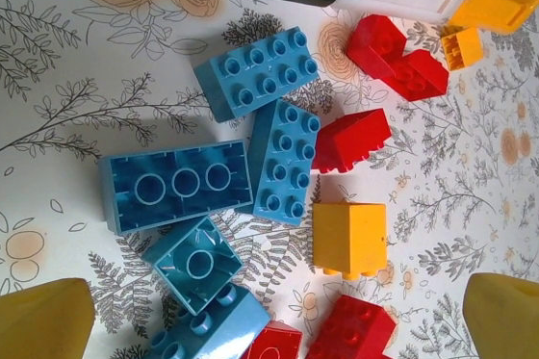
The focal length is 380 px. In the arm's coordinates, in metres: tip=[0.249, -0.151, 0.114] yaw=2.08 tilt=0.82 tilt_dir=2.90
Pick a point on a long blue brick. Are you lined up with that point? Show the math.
Long blue brick: at (153, 189)
Spot straight below the gripper: (163, 255)
Offset right in the picture ≈ -0.005 m
Offset up in the picture ≈ 0.028 m
Picture right, in the arm's axes = (cos(yaw), sin(yaw)) = (cos(2.08), sin(2.08)) = (-0.487, 0.873)
Picture up, in the arm's axes = (-sin(yaw), cos(yaw)) = (-0.873, -0.487)
Move = offset right · picture right + offset up · picture up = -0.005 · (-0.487, 0.873) + 0.028 · (-0.873, -0.487) = (-0.022, -0.018) m
Target = tip + move = (0.249, -0.151) + (-0.022, -0.018) = (0.227, -0.169) m
Length of the move = √((-0.022)² + (-0.018)²) = 0.028 m
Lined up (within 0.02 m)? 0.028 ≥ 0.02, so no
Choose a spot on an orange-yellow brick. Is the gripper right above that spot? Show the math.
Orange-yellow brick: at (349, 245)
Spot straight below the gripper: (163, 255)
Offset right in the picture ≈ 0.101 m
Offset up in the picture ≈ -0.003 m
Picture right, in the arm's axes = (cos(yaw), sin(yaw)) = (cos(2.08), sin(2.08)) = (-0.487, 0.873)
Picture up, in the arm's axes = (-sin(yaw), cos(yaw)) = (-0.873, -0.487)
Move = offset right · picture right + offset up · picture up = 0.101 · (-0.487, 0.873) + (-0.003) · (-0.873, -0.487) = (-0.047, 0.090) m
Target = tip + move = (0.249, -0.151) + (-0.047, 0.090) = (0.202, -0.061) m
Length of the move = √((-0.047)² + 0.090²) = 0.102 m
Lined up (within 0.02 m)? 0.102 ≥ 0.02, so no
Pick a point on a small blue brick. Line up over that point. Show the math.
Small blue brick: at (241, 80)
Spot straight below the gripper: (163, 255)
Offset right in the picture ≈ 0.037 m
Offset up in the picture ≈ 0.082 m
Picture right, in the arm's axes = (cos(yaw), sin(yaw)) = (cos(2.08), sin(2.08)) = (-0.487, 0.873)
Picture up, in the arm's axes = (-sin(yaw), cos(yaw)) = (-0.873, -0.487)
Move = offset right · picture right + offset up · picture up = 0.037 · (-0.487, 0.873) + 0.082 · (-0.873, -0.487) = (-0.090, -0.008) m
Target = tip + move = (0.249, -0.151) + (-0.090, -0.008) = (0.159, -0.159) m
Length of the move = √((-0.090)² + (-0.008)²) = 0.090 m
Lined up to begin with (within 0.02 m)? 0.090 ≥ 0.02, so no
